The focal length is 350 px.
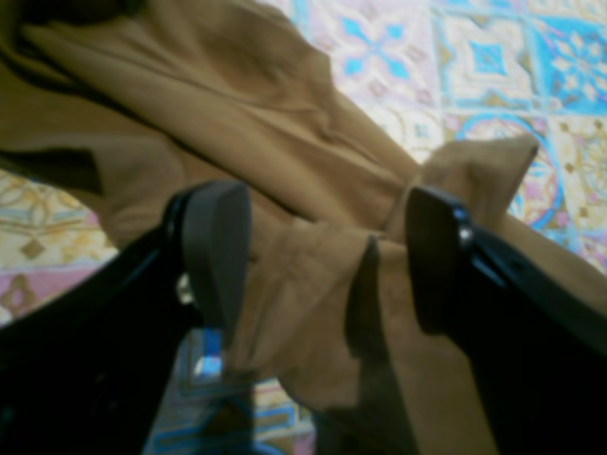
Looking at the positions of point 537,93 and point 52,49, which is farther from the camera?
point 537,93

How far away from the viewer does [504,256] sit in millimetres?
73

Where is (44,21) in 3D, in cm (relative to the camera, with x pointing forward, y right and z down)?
(17.4, -12.6, -10.1)

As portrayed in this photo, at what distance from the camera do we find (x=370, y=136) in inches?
7.95

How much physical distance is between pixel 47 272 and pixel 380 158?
0.588ft

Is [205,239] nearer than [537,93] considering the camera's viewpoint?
Yes

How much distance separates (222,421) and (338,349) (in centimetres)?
6.6

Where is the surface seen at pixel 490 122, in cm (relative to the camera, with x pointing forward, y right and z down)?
(23.4, 13.1, -7.3)

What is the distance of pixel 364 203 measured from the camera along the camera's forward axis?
17.3cm

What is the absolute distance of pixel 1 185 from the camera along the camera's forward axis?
0.171 m

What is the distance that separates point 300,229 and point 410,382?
8.6 centimetres

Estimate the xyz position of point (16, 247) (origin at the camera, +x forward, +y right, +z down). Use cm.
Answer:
(16.6, -13.3, 0.9)

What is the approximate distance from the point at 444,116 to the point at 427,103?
15 mm

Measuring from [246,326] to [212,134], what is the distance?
91 mm

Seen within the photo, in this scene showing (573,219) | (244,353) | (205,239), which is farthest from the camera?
(573,219)

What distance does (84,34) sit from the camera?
0.176 metres

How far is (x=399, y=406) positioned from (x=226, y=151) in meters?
0.141

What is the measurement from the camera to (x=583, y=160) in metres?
0.243

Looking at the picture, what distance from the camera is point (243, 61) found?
0.623 feet

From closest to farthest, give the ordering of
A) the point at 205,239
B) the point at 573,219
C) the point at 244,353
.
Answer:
1. the point at 205,239
2. the point at 244,353
3. the point at 573,219

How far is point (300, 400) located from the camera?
164 mm

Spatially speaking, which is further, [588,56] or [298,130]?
[588,56]

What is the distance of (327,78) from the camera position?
197 mm
